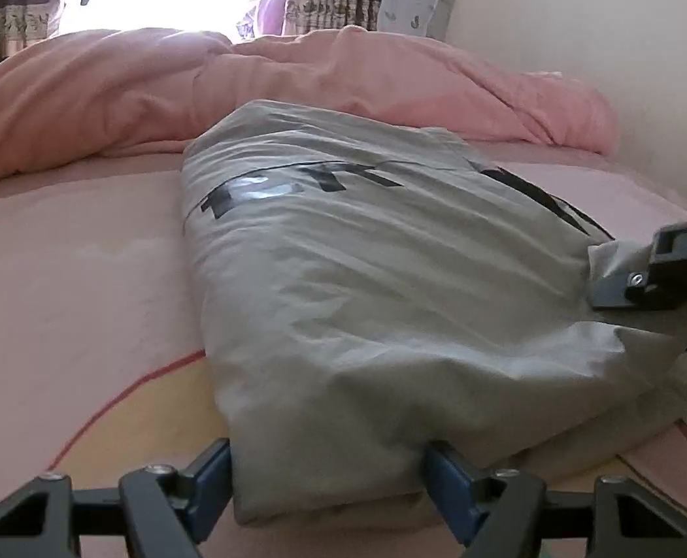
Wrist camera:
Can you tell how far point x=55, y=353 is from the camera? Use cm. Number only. 20.6
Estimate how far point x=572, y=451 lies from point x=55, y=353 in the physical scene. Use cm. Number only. 23.9
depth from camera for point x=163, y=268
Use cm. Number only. 29.9
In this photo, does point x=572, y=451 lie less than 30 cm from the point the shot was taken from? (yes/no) yes
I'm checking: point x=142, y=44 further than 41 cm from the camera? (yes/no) yes
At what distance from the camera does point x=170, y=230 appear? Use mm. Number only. 357
